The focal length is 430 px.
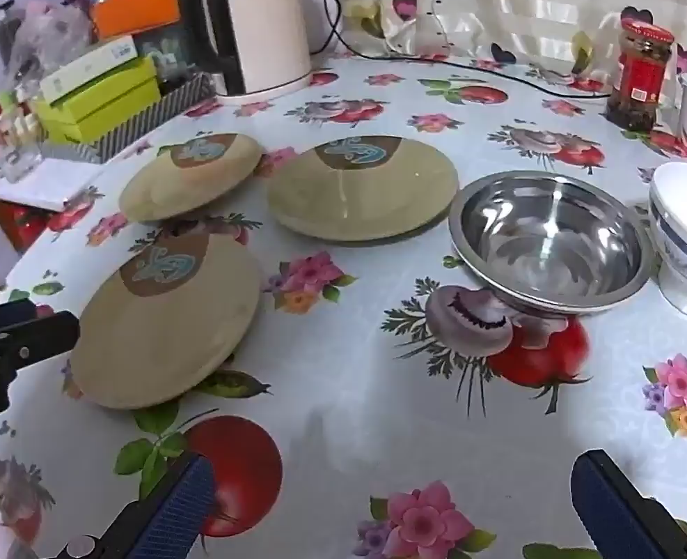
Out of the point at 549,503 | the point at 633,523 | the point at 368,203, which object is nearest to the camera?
the point at 633,523

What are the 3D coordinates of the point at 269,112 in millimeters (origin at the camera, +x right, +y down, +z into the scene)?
(-96, -212, 510)

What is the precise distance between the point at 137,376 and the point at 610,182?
1.331ft

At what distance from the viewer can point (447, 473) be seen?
0.590 ft

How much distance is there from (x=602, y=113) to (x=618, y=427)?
1.415 ft

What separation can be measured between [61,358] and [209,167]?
0.756 feet

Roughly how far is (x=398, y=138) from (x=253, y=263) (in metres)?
0.181

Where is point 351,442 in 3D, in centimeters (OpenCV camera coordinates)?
(0.3, 7.9, 19.9)

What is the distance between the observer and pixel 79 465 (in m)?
0.207

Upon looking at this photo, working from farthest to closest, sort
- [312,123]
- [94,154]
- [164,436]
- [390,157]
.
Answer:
[94,154]
[312,123]
[390,157]
[164,436]

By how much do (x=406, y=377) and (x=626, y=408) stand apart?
0.403 feet

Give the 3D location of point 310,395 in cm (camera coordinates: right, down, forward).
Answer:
(-1.8, 6.1, 22.2)

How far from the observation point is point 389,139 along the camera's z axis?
373mm

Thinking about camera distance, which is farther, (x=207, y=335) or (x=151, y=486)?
(x=207, y=335)

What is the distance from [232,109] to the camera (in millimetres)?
546

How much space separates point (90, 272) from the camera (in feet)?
1.110

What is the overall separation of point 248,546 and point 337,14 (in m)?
0.715

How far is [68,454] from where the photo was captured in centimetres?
21.3

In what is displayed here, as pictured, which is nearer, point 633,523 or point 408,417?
point 633,523

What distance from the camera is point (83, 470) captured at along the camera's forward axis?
0.205 metres

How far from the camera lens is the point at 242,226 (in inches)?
13.34

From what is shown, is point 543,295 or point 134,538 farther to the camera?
point 543,295

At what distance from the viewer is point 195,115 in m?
0.556
